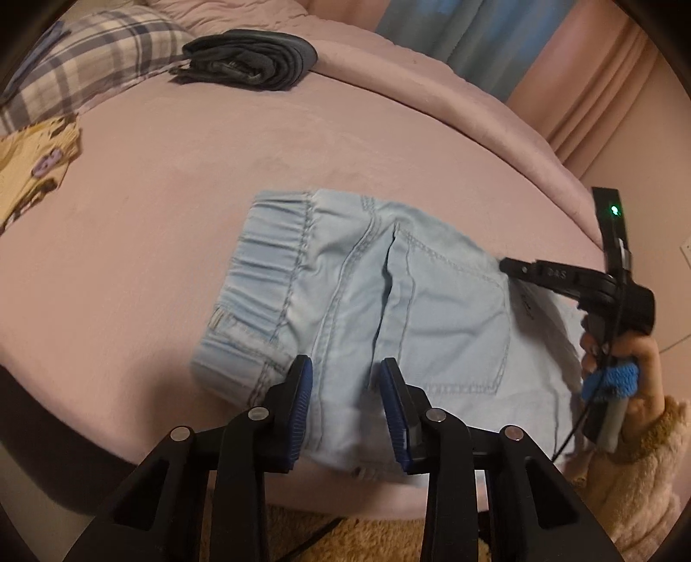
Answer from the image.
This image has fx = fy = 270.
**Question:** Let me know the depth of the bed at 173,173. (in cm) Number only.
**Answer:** 17.2

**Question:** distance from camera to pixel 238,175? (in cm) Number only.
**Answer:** 19.3

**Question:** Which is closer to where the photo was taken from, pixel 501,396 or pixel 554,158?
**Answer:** pixel 501,396

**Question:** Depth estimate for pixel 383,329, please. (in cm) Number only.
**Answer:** 14.3

